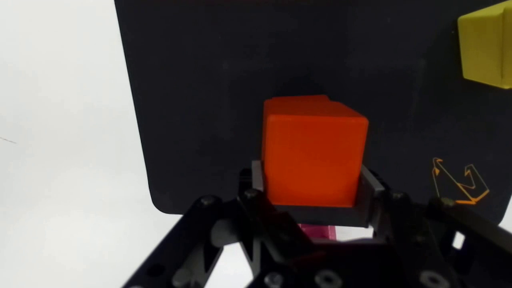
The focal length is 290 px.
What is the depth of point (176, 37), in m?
0.268
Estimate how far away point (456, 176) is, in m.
0.291
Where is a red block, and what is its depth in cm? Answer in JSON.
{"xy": [316, 160], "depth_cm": 15.5}
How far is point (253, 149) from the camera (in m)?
0.304
